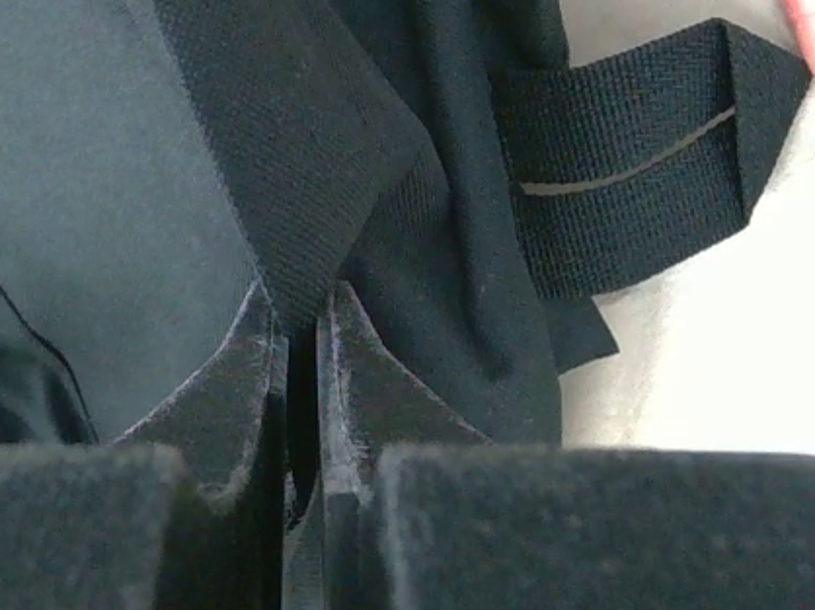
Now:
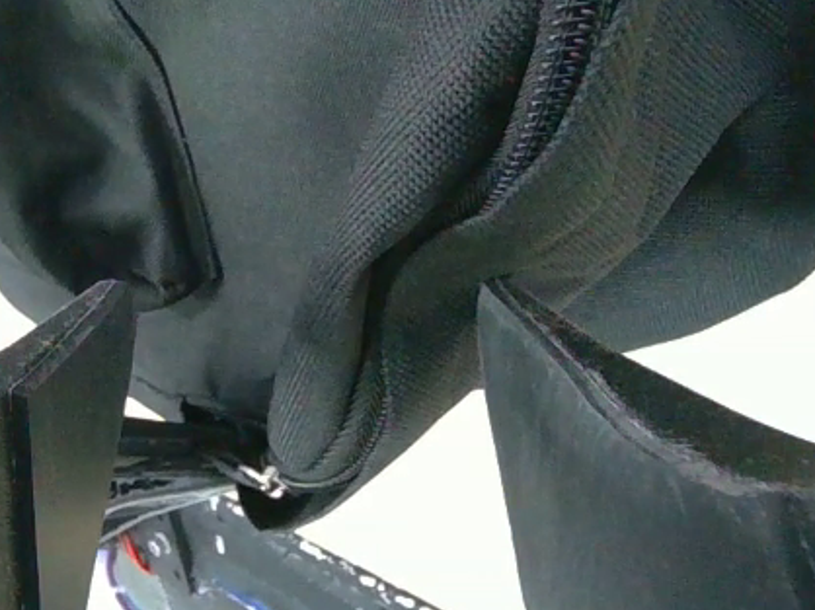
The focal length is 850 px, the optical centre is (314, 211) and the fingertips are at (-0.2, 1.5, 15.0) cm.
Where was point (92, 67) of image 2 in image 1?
[7, 362]
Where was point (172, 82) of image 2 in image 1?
[76, 376]
